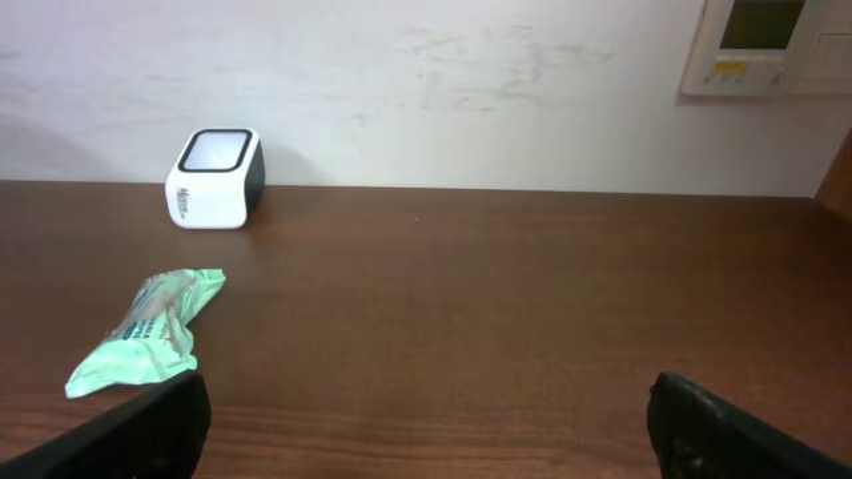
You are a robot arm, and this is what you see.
Compute the distance along the gripper's forward axis from the finger tips to the green packet. Round it. Answer: about 7 inches
The green packet, relative to the gripper: left side or right side? Answer: left
